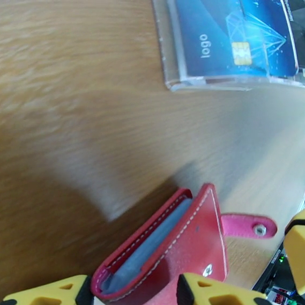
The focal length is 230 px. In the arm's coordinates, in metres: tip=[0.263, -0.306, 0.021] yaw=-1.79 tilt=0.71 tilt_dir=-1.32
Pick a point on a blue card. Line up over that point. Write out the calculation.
Blue card: at (233, 37)
Going straight down, the gripper lands at: (143, 280)
Offset right in the image ≈ 0.035 m
Offset up in the image ≈ 0.105 m
Image right, in the arm's axes = (cos(yaw), sin(yaw)) = (cos(-1.79), sin(-1.79)) = (-0.217, -0.976)
Image up, in the arm's axes = (-sin(yaw), cos(yaw)) = (0.976, -0.217)
Move = offset right × image right + offset up × image up = 0.035 × (-0.217, -0.976) + 0.105 × (0.976, -0.217) = (0.095, -0.057) m
Target = tip + move = (0.263, -0.306) + (0.095, -0.057) = (0.358, -0.363) m
Length of the move = √(0.095² + (-0.057)²) = 0.111 m
Lined up already (within 0.02 m)? 0.111 ≥ 0.02, so no
